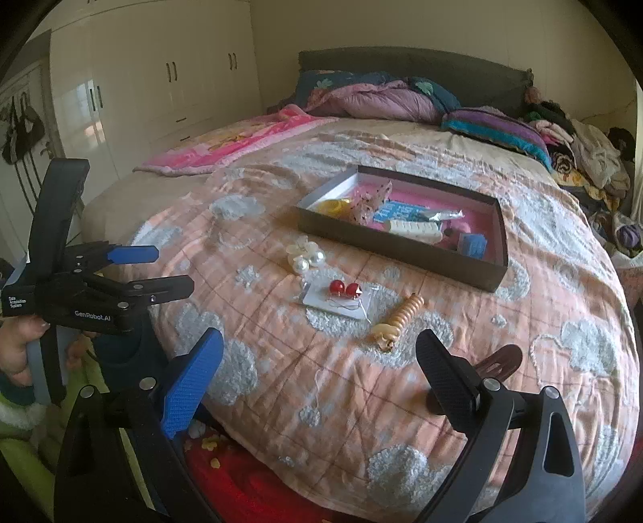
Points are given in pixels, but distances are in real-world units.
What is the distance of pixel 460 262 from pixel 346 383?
186mm

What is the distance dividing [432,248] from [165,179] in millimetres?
838

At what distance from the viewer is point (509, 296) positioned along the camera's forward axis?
9.54 inches

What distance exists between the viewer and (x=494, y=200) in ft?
1.214

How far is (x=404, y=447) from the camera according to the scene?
0.513ft

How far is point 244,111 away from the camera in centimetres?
243.7

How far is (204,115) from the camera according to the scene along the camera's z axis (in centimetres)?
202.8

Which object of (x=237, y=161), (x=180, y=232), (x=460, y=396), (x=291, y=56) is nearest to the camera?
(x=460, y=396)

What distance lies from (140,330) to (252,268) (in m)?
0.208

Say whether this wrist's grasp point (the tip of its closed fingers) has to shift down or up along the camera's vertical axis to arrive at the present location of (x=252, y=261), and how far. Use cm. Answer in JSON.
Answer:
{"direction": "up", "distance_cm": 4.0}

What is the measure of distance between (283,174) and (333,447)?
529mm

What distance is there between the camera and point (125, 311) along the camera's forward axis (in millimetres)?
103

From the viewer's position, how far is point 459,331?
0.225m

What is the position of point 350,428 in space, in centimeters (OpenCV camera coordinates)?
(2.7, 14.2, 17.8)

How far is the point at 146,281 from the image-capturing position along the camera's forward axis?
139 millimetres

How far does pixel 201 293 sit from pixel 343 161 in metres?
0.464

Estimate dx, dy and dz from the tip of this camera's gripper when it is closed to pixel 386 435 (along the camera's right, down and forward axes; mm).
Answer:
(55, 108, 38)

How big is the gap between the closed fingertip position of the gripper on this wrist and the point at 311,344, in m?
0.115

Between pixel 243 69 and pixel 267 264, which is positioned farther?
pixel 243 69

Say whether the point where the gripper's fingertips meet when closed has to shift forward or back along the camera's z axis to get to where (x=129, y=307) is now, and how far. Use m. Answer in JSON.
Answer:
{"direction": "back", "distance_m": 0.022}

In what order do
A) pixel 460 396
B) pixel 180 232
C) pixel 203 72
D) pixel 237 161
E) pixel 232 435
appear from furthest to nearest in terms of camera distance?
pixel 203 72, pixel 237 161, pixel 180 232, pixel 232 435, pixel 460 396

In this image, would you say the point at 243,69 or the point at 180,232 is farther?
the point at 243,69

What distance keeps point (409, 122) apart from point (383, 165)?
920 mm

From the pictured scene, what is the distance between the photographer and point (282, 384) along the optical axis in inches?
8.42

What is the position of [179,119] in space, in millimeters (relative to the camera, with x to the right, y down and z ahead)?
(-1365, -1403, 1810)

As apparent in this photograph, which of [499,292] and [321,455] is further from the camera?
[499,292]

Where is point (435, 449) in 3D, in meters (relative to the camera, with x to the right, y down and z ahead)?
(0.098, 0.158, 0.148)
